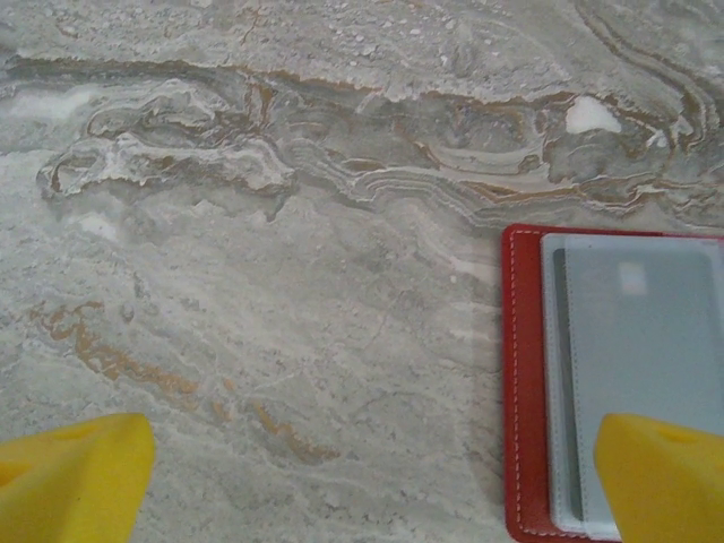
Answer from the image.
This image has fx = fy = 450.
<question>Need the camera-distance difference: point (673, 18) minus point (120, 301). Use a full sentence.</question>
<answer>Subtracting the depth of point (120, 301) from that of point (673, 18) gives 2.5 centimetres.</answer>
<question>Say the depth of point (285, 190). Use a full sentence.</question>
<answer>From the viewpoint of this photo, point (285, 190) is 17.5 centimetres away.</answer>
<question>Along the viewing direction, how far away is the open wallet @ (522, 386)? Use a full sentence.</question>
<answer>From the viewpoint of this photo, the open wallet @ (522, 386) is 14.9 centimetres away.</answer>
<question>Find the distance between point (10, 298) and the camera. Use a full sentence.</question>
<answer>In this image, the depth of point (10, 298) is roughly 16.7 centimetres.</answer>
